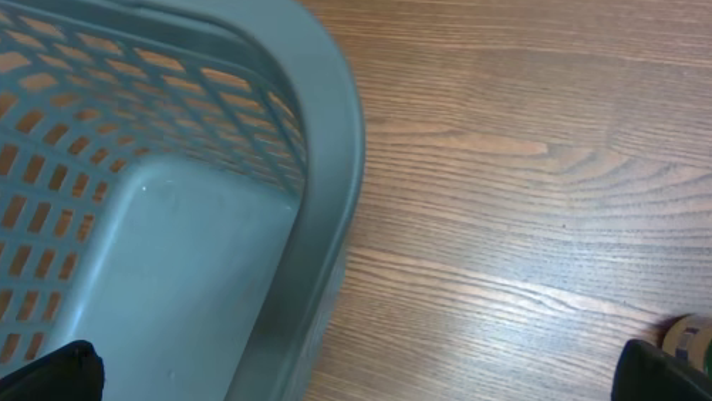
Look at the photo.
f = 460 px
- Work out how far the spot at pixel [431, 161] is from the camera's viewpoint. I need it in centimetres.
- That's 42.2cm.
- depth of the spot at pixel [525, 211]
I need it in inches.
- Estimated at 15.8in.
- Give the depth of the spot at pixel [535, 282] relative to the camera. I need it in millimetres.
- It's about 387mm away.
